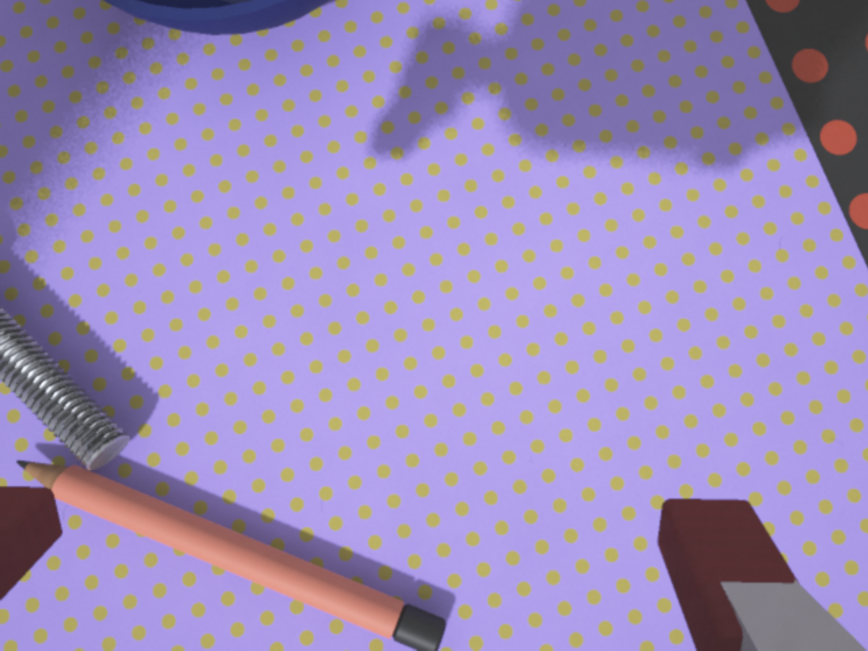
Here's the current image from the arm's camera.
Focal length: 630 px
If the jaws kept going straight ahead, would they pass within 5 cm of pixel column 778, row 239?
Nope
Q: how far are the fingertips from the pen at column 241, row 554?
Around 9.9 cm to the pen at column 241, row 554.
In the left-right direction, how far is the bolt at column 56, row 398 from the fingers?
Something like 9.3 cm to the left.
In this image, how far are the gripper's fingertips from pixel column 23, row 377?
Something like 12.7 cm.
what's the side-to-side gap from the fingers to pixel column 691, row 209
Something like 7.3 cm to the right.
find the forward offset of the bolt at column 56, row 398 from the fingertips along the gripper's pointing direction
7.6 cm more.
